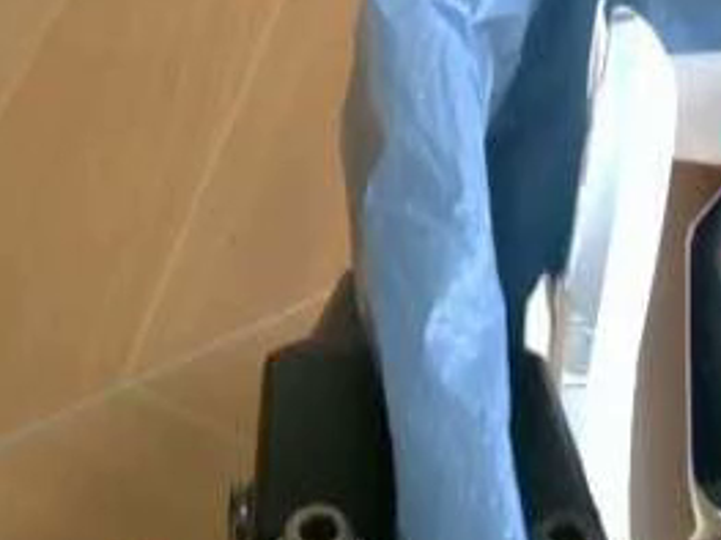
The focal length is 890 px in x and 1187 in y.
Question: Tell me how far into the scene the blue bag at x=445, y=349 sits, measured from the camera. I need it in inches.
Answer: 3.9 in

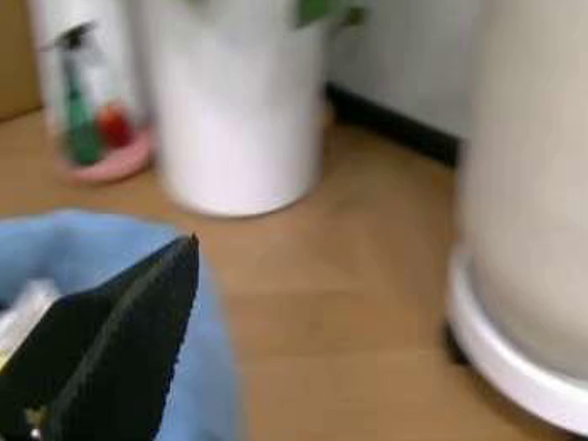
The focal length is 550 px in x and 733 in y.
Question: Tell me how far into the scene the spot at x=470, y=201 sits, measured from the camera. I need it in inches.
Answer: 29.2 in

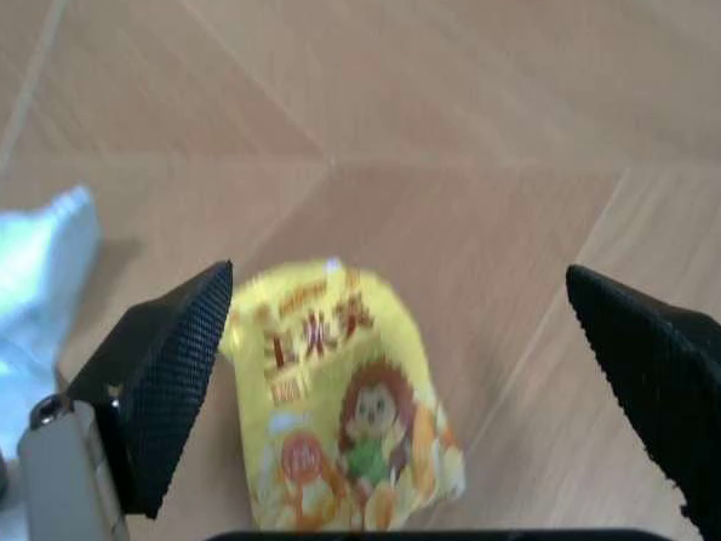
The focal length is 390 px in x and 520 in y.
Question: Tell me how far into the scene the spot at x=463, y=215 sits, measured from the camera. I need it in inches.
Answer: 9.8 in

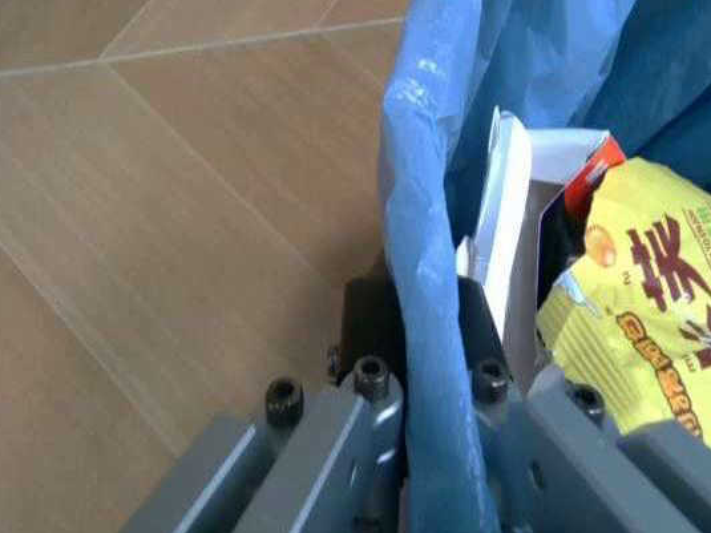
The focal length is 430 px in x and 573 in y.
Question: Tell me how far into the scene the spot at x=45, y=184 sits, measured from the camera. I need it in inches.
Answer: 15.0 in

